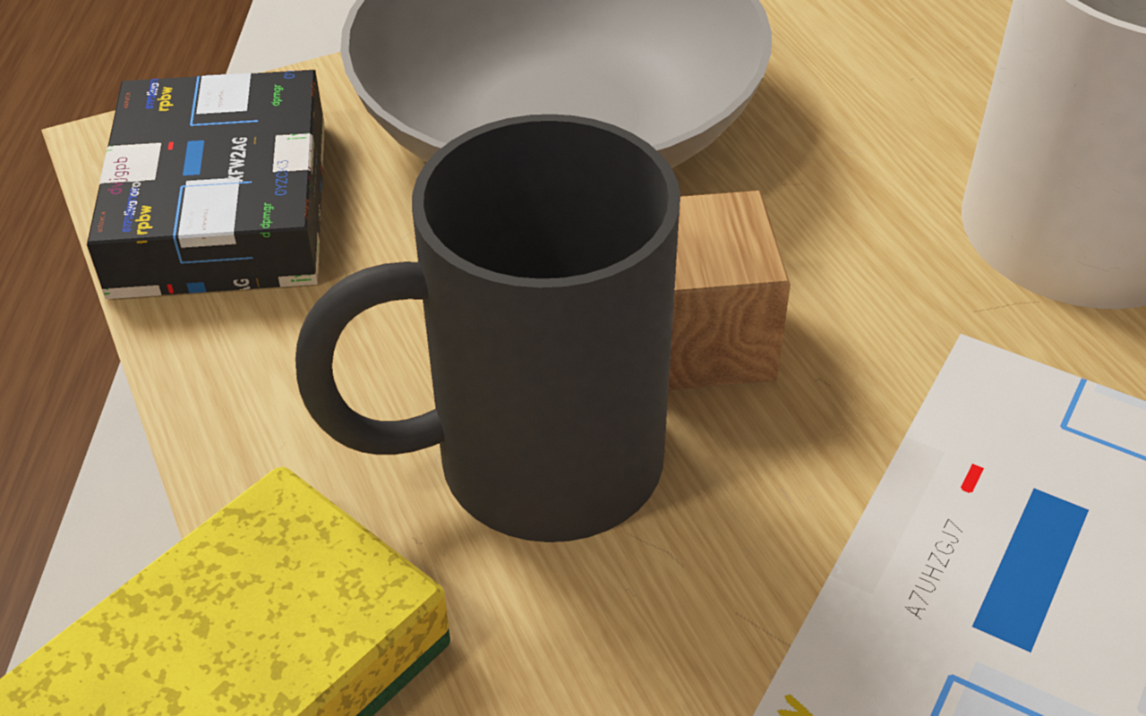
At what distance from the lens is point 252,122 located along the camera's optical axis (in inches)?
19.84

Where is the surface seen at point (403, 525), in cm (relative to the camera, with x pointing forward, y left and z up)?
(41.2, 5.0, -4.9)

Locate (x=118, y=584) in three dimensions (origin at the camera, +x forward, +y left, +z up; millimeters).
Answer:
(399, 129, -64)

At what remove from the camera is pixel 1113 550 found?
0.404 metres

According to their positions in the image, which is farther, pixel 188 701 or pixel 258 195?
pixel 258 195

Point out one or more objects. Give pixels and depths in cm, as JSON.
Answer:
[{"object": "bowl", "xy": [557, 65], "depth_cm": 56.5}, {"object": "box", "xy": [210, 185], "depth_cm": 47.9}]

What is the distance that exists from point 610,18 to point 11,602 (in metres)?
0.845

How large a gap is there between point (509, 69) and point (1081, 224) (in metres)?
0.231

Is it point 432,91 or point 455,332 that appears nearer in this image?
point 455,332

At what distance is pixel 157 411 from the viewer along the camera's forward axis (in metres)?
0.444

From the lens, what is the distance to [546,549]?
15.99 inches

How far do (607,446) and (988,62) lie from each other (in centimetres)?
28.7

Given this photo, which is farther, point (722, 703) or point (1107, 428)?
point (1107, 428)

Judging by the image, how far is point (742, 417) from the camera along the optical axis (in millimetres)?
440

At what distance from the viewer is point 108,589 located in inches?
15.67

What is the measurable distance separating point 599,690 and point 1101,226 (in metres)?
0.221

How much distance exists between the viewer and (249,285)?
48.0cm

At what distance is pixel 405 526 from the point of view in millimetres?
412
